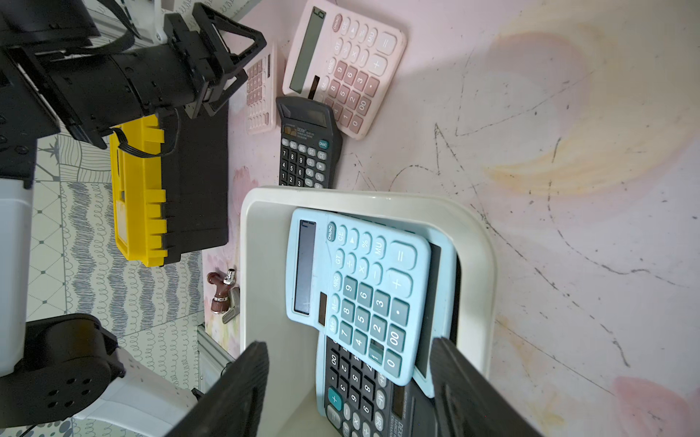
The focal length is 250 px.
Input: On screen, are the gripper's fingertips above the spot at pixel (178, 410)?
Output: yes
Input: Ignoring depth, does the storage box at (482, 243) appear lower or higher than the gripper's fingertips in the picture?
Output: higher
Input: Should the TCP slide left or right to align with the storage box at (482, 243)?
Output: right
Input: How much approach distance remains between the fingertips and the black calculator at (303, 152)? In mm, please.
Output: 293 mm
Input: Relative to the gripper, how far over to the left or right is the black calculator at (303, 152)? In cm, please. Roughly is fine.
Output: 7 cm left
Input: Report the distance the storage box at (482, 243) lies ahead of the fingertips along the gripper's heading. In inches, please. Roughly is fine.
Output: 1 in
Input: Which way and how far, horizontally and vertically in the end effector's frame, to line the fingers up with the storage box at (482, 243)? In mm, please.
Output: 57 mm right; 31 mm up
